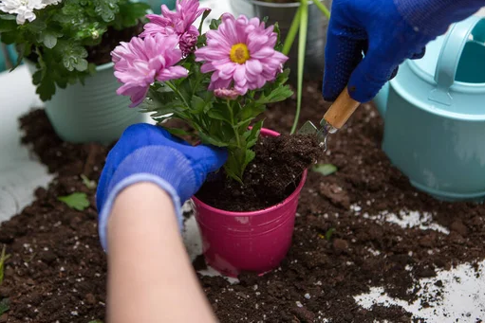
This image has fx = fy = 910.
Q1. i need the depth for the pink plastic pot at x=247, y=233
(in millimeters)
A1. 982 mm

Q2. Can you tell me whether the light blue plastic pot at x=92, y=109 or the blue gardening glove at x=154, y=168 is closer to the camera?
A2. the blue gardening glove

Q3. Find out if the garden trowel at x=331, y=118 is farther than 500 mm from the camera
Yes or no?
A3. yes

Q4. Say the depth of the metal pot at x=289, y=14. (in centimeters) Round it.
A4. 124 cm

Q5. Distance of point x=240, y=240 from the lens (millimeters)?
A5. 994 mm

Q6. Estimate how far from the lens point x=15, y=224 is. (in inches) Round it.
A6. 44 in

